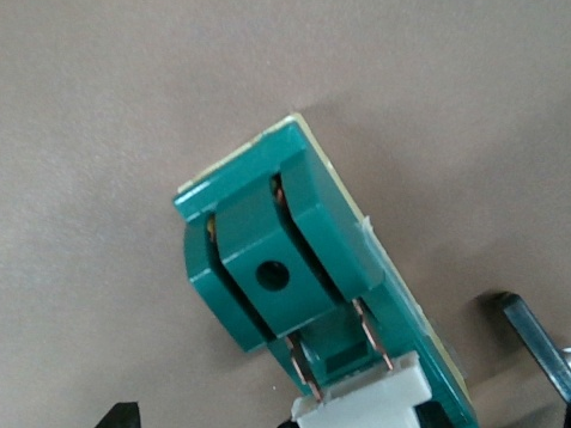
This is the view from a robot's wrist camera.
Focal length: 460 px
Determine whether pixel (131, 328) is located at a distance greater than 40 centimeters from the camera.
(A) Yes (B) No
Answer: (B) No
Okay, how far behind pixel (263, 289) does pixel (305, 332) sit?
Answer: 2.0 centimeters.
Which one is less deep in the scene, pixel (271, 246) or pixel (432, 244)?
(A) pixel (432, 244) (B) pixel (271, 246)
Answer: (B) pixel (271, 246)
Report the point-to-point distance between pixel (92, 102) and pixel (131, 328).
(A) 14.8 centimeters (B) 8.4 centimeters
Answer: (B) 8.4 centimeters
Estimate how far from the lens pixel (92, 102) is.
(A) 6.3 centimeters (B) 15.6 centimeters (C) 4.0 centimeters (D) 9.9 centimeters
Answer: (B) 15.6 centimeters
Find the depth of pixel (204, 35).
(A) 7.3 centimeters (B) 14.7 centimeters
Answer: (B) 14.7 centimeters
